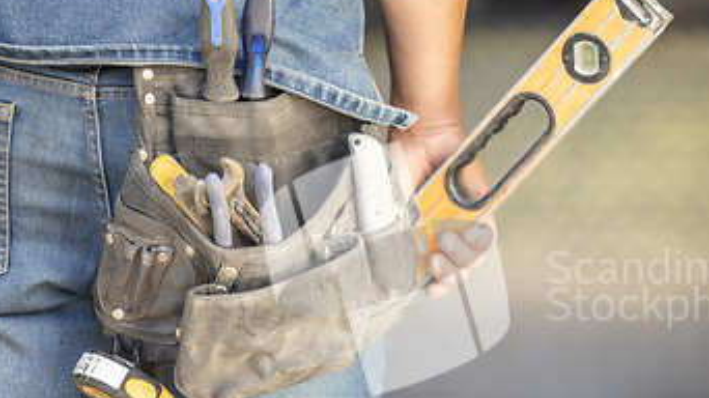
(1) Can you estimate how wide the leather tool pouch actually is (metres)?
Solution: 0.28 meters
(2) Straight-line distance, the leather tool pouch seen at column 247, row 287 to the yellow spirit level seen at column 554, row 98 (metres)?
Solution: 0.37 meters
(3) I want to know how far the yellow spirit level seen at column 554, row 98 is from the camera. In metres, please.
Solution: 1.87 meters
